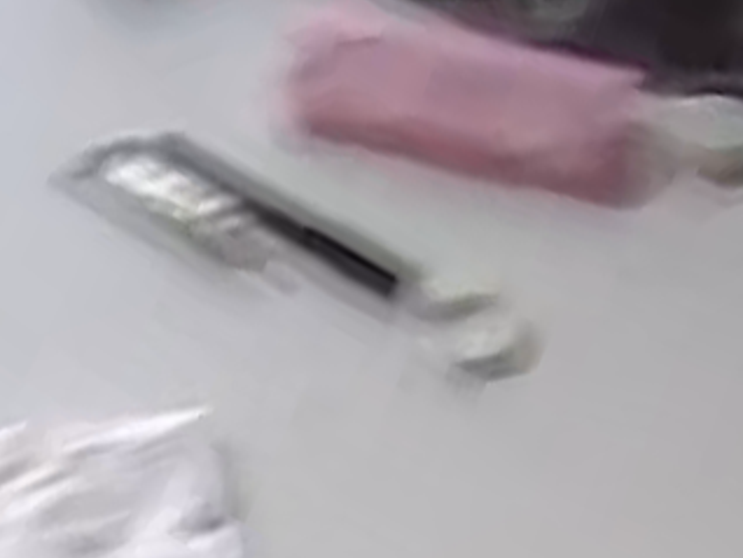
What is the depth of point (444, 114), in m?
0.800
